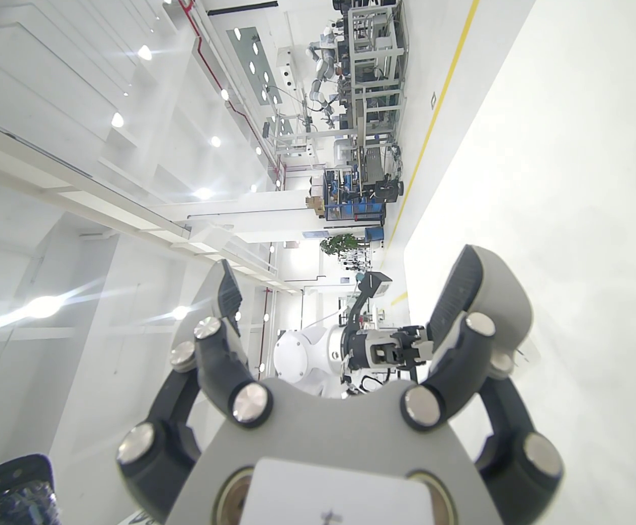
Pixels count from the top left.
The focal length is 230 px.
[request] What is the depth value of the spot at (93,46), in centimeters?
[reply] Around 308.6 centimeters.
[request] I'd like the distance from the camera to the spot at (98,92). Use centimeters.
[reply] That's 322.9 centimeters.
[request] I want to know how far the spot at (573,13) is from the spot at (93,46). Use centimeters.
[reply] Approximately 515.7 centimeters.
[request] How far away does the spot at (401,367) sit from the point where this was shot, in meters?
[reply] The camera is 0.314 meters from the spot at (401,367).
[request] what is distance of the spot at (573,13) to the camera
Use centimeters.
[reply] It's roughly 15.0 centimeters from the lens.
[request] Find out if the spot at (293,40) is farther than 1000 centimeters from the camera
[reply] no
